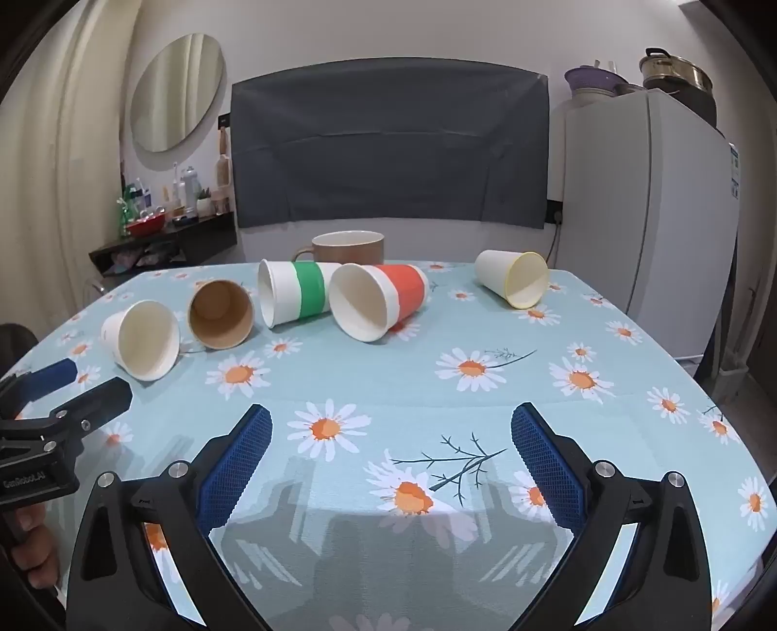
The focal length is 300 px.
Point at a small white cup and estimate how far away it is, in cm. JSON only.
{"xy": [519, 277], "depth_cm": 35.0}
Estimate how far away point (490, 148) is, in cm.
84.3
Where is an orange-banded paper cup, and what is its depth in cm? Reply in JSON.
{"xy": [370, 299], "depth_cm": 28.2}
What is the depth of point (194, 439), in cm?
16.6
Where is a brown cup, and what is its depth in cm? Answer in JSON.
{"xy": [357, 248], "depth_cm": 35.9}
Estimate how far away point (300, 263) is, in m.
0.309
